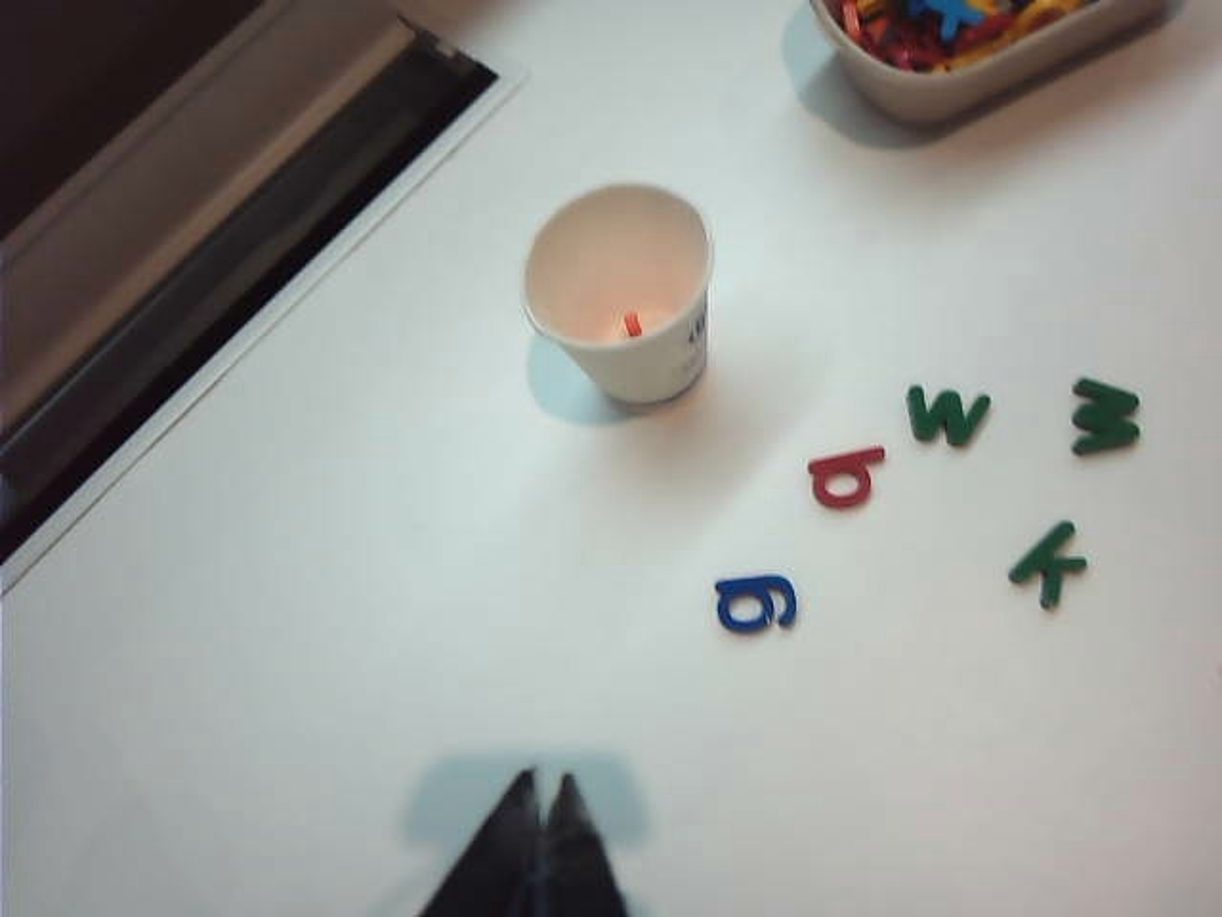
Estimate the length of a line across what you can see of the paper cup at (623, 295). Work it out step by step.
Real size ≈ 7.1 cm
Opposite edges: (522, 295), (709, 295)
Apparent size = 709 − 522 = 187 px
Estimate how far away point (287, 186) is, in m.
0.484
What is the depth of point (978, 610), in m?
0.337
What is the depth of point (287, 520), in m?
0.410
